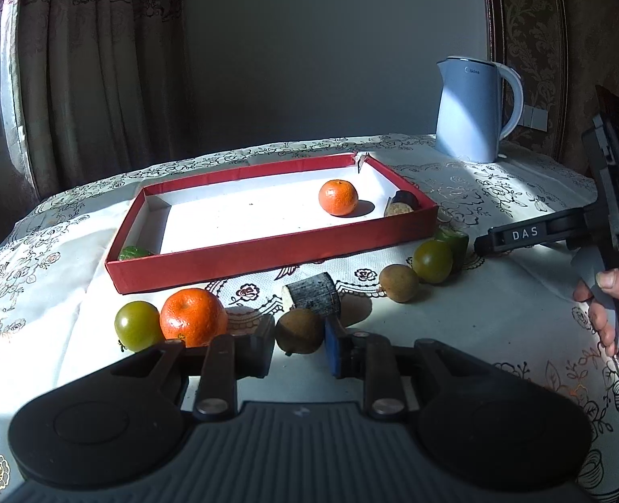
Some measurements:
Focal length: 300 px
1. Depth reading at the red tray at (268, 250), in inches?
9.4 in
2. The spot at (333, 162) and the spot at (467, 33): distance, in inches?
40.3 in
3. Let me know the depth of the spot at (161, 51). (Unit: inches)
33.7 in
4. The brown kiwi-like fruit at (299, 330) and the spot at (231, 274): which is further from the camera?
the spot at (231, 274)
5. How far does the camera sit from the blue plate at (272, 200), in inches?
blue plate not found
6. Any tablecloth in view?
yes
